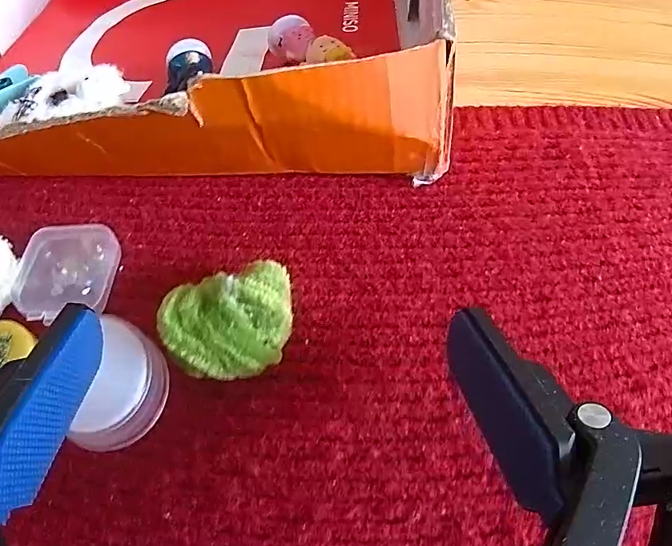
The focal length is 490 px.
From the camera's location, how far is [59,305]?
0.13m

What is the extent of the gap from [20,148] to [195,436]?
116 mm

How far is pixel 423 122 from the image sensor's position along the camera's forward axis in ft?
0.48

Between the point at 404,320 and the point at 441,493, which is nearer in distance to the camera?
the point at 441,493

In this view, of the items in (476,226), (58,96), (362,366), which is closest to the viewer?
(362,366)

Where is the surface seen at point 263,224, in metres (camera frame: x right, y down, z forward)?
(-0.024, -0.016, 0.163)

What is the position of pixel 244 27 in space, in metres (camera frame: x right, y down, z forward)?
(-0.047, -0.130, 0.236)

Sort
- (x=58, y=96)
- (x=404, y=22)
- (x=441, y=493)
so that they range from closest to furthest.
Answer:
(x=441, y=493) < (x=58, y=96) < (x=404, y=22)

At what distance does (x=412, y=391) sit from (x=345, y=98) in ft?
0.27

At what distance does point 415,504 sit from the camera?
113mm

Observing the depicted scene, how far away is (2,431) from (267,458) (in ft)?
0.23

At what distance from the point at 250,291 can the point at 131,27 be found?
0.714 feet

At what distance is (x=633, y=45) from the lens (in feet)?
0.72

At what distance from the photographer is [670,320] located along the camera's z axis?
131 mm

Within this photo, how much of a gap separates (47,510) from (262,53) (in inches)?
8.20

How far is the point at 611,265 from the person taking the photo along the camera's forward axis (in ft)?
0.47

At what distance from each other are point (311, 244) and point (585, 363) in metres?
0.09

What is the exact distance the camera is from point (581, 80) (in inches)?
8.01

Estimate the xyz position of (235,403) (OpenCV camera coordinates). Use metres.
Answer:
(-0.026, 0.036, 0.130)

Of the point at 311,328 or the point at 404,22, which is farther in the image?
the point at 404,22

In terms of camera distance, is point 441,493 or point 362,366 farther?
point 362,366

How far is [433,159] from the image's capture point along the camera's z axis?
0.531ft

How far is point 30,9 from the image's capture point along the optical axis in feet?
0.89
